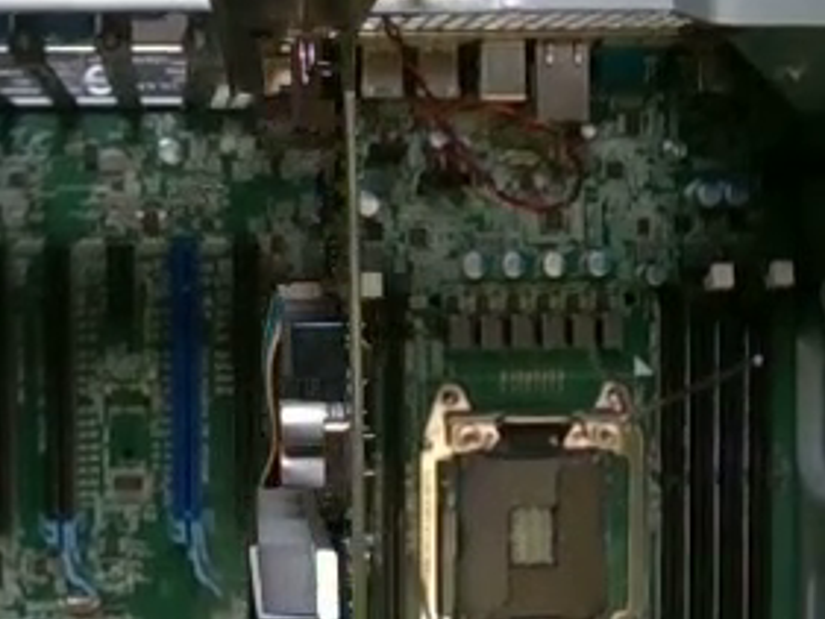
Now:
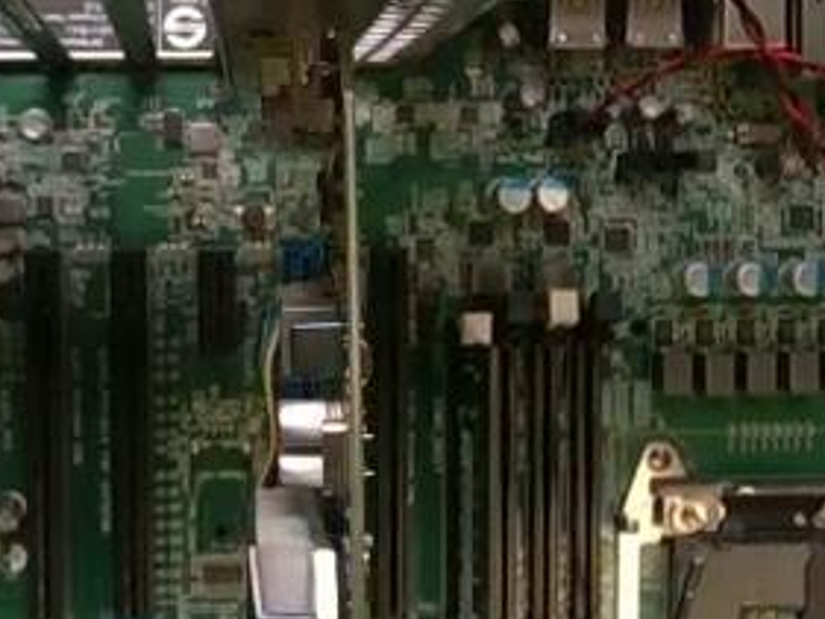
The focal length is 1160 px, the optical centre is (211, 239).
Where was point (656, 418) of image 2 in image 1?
[448, 367]
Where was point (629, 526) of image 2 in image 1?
[427, 446]
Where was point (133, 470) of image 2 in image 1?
[62, 407]
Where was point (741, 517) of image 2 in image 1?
[509, 439]
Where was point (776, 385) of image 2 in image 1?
[534, 342]
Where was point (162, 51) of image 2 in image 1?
[82, 98]
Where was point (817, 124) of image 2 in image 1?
[564, 151]
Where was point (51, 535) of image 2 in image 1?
[2, 456]
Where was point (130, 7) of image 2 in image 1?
[49, 80]
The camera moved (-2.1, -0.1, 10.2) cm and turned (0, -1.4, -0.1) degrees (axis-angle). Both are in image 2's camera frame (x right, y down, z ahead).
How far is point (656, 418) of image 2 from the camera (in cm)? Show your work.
In image 1: (448, 367)
Lens distortion: small
With the camera's turn undone = (448, 367) rotated by (0, 1.4, 0.1) degrees = (477, 368)
Disparity in x = 477 − 656 = -179 px
Pixels from centre = 477 − 211 = 266 px
Depth = (focal length × move right − pixels from centre × move ahead) / disparity = (1160 × (-2.1) − 266 × 10.2) / (-179) = (-2436 − 2713.2) / (-179) = -5149.2 / (-179) = 28.8 cm
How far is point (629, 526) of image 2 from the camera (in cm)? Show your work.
In image 1: (427, 446)
Lens distortion: small
With the camera's turn undone = (427, 446) rotated by (0, 1.4, 0.1) degrees = (456, 447)
Disparity in x = 456 − 629 = -173 px
Pixels from centre = 456 − 211 = 245 px
Depth = (focal length × move right − pixels from centre × move ahead) / disparity = (1160 × (-2.1) − 245 × 10.2) / (-173) = (-2436 − 2499) / (-173) = -4935 / (-173) = 28.5 cm
